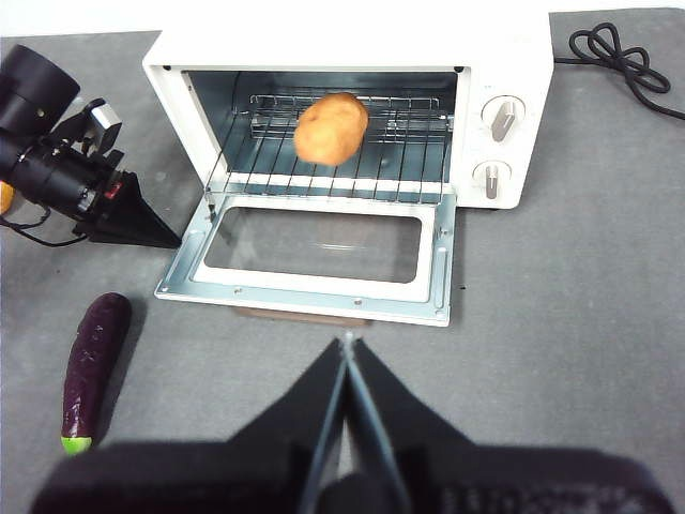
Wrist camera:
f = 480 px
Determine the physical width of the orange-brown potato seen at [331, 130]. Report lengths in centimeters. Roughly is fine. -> 7
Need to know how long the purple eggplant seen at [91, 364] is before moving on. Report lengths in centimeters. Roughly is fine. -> 15
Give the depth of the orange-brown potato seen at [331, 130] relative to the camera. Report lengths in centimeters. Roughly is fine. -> 48
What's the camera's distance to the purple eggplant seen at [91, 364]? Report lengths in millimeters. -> 450
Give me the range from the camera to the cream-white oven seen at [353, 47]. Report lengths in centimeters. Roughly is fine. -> 42
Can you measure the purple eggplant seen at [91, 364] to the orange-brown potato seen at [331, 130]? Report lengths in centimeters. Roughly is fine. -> 32
